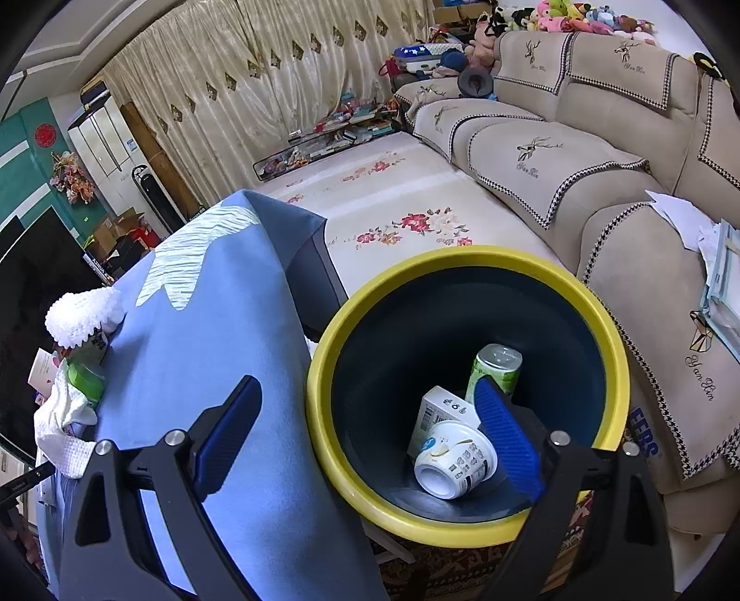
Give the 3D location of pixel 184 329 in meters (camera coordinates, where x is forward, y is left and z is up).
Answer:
(0.219, 0.165, -0.023)

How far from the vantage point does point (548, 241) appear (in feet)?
2.520

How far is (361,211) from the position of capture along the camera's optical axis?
1.294 meters

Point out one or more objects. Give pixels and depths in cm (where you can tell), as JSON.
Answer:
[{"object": "green can", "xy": [495, 375]}, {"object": "floral rug", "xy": [407, 204], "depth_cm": 122.3}, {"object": "beige sofa", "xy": [601, 185]}, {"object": "white box", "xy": [440, 412], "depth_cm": 29.0}, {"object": "white cup", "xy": [456, 460], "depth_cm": 23.6}, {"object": "yellow-rimmed bin", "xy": [463, 532], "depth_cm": 10.7}]

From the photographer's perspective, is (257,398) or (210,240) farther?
(210,240)

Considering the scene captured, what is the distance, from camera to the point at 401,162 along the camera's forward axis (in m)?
1.571

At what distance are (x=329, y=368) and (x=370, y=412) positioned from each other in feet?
0.276

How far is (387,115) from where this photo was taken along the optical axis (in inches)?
78.59

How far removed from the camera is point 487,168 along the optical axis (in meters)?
0.958

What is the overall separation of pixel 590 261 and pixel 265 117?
2713 mm

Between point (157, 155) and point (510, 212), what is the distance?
9.459 feet

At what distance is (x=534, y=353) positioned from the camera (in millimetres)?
254

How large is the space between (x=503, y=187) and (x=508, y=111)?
2.173 feet

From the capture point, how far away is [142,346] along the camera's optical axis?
0.228m

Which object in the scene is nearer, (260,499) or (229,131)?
(260,499)

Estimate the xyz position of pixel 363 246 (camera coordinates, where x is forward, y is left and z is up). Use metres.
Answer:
(1.110, 0.015, 0.227)

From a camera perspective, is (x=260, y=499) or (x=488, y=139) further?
(x=488, y=139)

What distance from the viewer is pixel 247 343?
0.619ft
